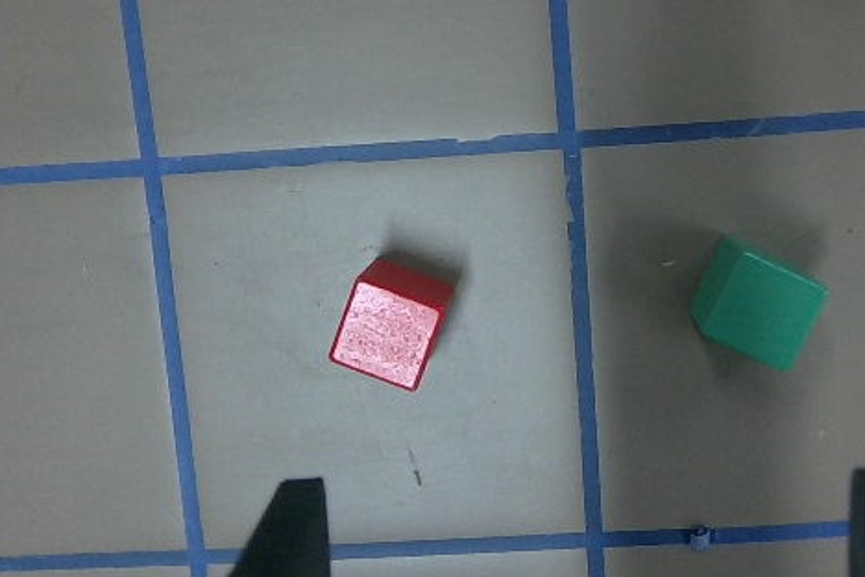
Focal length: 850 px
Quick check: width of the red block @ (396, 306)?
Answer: approx. 5.0 centimeters
